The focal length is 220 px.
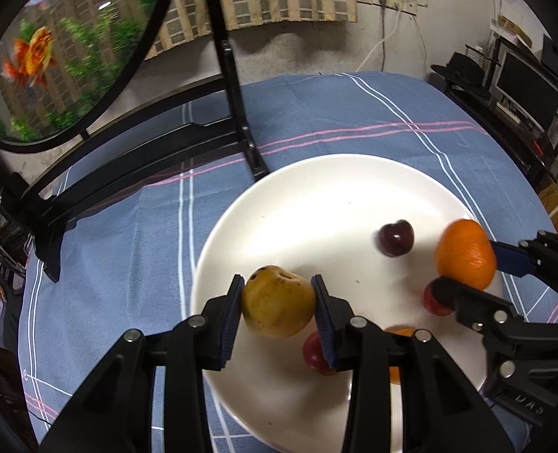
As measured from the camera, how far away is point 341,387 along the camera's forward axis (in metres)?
0.122

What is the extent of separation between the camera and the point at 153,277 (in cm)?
18.3

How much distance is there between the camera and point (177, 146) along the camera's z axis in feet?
0.727

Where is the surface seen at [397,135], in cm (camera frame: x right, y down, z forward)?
(15.2, -11.5, 23.8)

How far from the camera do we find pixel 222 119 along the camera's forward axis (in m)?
0.219

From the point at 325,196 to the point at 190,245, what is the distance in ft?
0.444

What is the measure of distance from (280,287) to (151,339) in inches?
2.42

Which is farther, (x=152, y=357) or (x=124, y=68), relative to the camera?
(x=124, y=68)

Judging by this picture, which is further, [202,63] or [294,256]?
[202,63]

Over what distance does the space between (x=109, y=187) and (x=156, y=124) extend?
165 millimetres

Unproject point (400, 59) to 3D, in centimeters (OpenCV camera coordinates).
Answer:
(57.2, -77.9, 69.8)

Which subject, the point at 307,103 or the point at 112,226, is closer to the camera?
the point at 112,226

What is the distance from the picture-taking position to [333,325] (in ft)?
0.261

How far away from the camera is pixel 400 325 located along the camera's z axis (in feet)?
0.463

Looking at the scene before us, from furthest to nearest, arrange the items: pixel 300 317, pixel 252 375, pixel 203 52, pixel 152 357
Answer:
1. pixel 203 52
2. pixel 252 375
3. pixel 300 317
4. pixel 152 357

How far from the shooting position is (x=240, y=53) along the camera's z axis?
633 mm

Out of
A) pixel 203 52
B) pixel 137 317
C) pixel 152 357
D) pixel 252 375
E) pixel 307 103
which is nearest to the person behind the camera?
pixel 152 357

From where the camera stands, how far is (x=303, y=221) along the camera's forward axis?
0.629ft

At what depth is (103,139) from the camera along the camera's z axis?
167 millimetres

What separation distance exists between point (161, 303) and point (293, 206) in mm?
147

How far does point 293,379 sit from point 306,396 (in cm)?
1.6

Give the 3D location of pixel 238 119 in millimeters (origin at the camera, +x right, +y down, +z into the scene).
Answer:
(-42, -110, 208)

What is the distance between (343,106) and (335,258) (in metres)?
0.231
